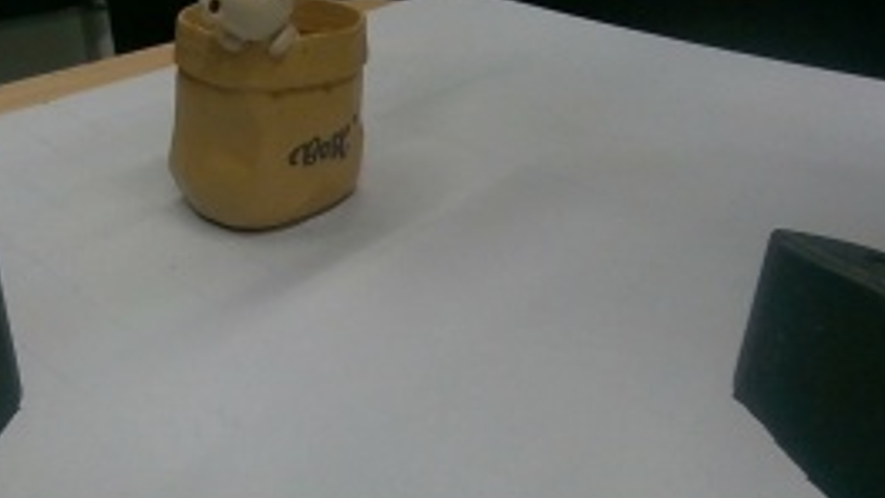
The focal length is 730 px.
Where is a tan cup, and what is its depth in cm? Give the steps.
Pixel: (267, 132)
Opposite edges: (177, 108), (359, 113)
Size in the image = sqrt((359 - 177)^2 + (113 - 108)^2) = 182 px
Physical size ≈ 7.3 cm
Distance from the camera = focal length * physical size / size in the image = 730 * 7.3 / 182 = 29.3 cm
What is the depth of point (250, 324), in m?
0.256
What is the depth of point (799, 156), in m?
0.392
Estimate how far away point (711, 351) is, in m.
0.251
